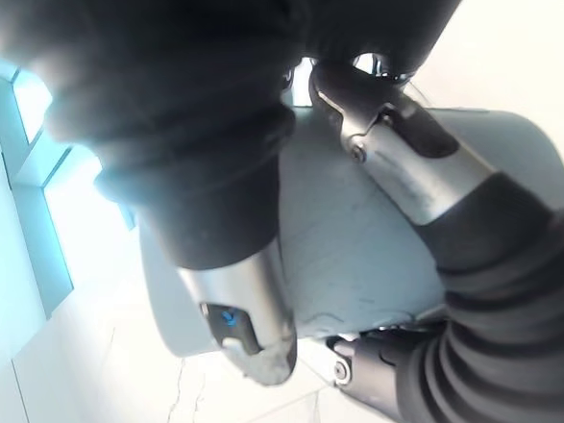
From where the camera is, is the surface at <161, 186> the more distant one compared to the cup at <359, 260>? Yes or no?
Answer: no
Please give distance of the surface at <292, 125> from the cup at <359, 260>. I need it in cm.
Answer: 4.4 centimeters
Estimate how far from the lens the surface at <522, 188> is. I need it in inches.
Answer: 2.7 inches
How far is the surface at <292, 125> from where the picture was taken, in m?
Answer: 0.060 meters
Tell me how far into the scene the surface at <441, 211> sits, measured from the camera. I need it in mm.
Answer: 70 millimeters
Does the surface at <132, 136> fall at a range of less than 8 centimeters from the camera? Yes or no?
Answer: yes
